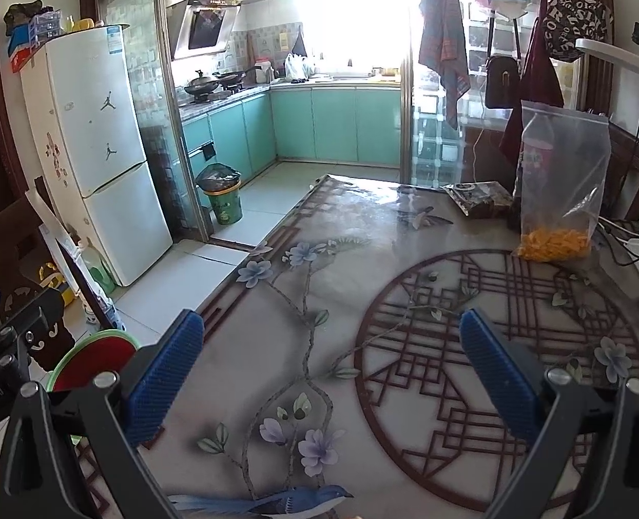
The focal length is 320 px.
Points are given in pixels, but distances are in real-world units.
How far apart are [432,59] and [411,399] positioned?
3.269 ft

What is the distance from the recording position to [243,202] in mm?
2383

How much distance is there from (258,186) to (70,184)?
62.36 inches

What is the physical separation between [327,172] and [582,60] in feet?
7.31

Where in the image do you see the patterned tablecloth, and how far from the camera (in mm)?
(386, 259), 514 mm

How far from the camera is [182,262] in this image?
182.1 centimetres

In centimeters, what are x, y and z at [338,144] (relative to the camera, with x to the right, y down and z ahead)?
(16.7, -102.8, 270.9)

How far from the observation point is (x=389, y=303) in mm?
435

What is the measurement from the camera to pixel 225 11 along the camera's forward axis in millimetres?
2052

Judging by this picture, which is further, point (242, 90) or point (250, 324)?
point (242, 90)

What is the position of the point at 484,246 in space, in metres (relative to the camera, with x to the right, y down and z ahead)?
(0.293, -0.016, 0.510)

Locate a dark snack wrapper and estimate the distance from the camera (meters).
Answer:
(481, 200), 0.572 meters

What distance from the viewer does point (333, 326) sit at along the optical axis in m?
0.41

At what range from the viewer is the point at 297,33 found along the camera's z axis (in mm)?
2625

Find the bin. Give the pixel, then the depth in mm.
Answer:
(94, 357), 508 mm

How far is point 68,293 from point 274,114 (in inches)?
91.73

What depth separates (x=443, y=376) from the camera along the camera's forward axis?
333 millimetres

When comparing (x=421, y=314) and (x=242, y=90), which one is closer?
(x=421, y=314)

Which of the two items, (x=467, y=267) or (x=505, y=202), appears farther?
(x=505, y=202)

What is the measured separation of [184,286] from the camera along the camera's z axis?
164.3 centimetres
